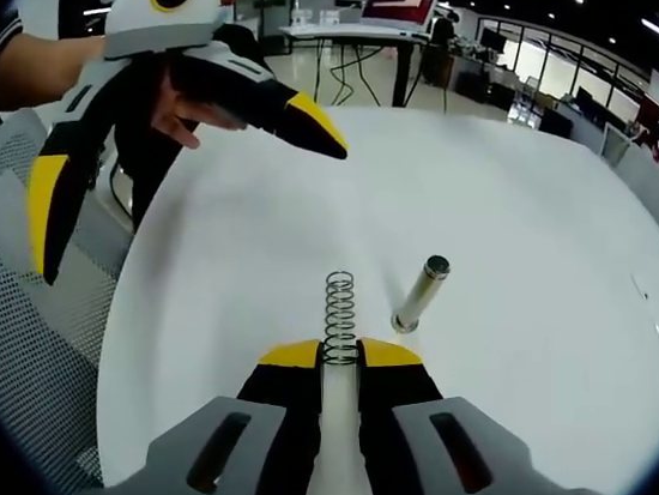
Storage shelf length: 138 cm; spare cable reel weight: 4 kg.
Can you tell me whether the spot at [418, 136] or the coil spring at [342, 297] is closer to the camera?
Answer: coil spring at [342, 297]
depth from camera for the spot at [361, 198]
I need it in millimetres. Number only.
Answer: 224
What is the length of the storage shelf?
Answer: 138 cm
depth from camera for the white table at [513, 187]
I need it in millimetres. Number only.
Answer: 257
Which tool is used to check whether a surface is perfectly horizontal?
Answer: A spirit level
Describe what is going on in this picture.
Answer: A gripper with yellow-tipped black fingers is holding a small part above a white table, and a metal cylinder stands nearby. Another similar gripper reaches in from the upper left, with a person's hand behind it. An office with desks and windows fills the background.
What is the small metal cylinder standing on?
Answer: The white table
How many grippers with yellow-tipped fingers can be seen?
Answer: There are two grippers.
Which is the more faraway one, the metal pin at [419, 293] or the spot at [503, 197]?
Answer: spot at [503, 197]
